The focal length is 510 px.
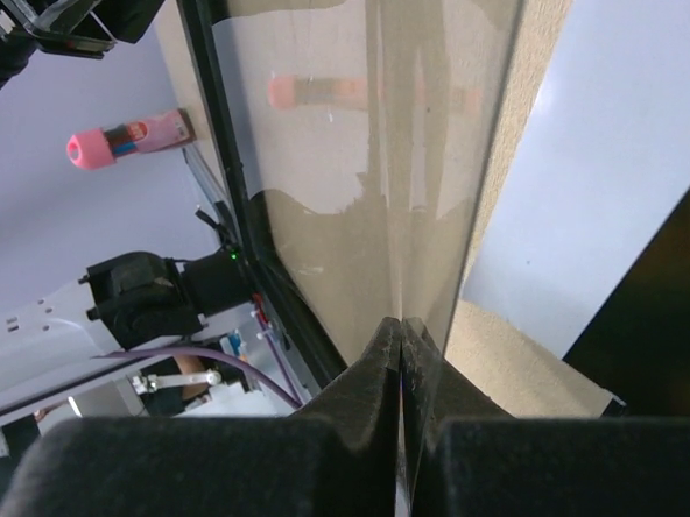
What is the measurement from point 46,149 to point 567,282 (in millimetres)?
745

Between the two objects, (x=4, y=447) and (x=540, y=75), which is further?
(x=4, y=447)

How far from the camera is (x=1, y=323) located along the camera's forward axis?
1.567 ft

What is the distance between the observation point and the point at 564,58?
9.8 centimetres

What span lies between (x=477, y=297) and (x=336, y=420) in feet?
0.33

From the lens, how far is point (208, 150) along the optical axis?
590 mm

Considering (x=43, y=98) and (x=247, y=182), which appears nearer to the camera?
(x=247, y=182)

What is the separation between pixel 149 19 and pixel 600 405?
12.98 inches

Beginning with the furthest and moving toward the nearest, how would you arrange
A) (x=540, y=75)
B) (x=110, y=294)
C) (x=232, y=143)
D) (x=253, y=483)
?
1. (x=110, y=294)
2. (x=232, y=143)
3. (x=540, y=75)
4. (x=253, y=483)

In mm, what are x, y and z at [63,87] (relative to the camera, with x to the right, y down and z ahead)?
(-341, -209, 669)

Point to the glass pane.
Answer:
(394, 161)

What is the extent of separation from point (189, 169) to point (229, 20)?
1.698 feet

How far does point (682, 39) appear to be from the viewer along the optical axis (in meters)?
0.07

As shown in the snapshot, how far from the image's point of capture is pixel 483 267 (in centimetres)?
15.3

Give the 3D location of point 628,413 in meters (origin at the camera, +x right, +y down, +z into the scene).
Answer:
(0.069, 0.038, 0.114)

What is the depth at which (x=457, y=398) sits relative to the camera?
0.271ft

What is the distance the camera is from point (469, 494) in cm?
3.0

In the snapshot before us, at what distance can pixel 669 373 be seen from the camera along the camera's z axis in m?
0.10
